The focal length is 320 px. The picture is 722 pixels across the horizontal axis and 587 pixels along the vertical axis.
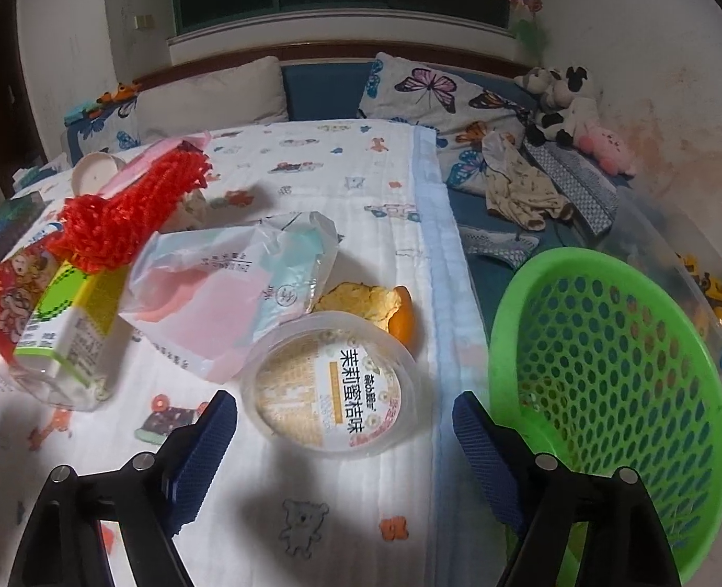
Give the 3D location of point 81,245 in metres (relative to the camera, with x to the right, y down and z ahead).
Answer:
(-0.150, -0.029, 0.124)

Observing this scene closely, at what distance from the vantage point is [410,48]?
1118 mm

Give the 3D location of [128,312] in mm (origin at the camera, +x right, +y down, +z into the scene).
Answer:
(-128, 9, 145)

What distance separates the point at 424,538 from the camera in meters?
0.103

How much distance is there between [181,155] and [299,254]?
9.3cm

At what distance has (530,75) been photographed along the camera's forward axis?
0.902m

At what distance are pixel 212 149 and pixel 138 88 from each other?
1.366m

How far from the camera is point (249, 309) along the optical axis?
0.134m

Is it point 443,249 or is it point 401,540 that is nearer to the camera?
point 401,540

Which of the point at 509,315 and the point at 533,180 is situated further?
the point at 533,180

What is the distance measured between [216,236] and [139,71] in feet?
6.175

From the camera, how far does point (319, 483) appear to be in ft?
0.396

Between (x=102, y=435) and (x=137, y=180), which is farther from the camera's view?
(x=137, y=180)

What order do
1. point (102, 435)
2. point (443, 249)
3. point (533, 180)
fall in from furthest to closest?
point (533, 180)
point (443, 249)
point (102, 435)

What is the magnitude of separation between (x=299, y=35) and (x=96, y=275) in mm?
1870

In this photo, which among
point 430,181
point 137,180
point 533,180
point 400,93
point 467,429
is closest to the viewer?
point 467,429

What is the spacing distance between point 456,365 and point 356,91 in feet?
3.710

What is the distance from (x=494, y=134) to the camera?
917 mm

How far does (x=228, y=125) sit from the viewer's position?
37.13 inches

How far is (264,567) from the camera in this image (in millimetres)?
91

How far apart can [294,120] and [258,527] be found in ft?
4.070

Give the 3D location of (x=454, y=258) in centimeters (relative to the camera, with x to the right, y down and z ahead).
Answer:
(6.7, -2.6, 22.4)

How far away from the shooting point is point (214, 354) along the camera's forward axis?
12.3 cm
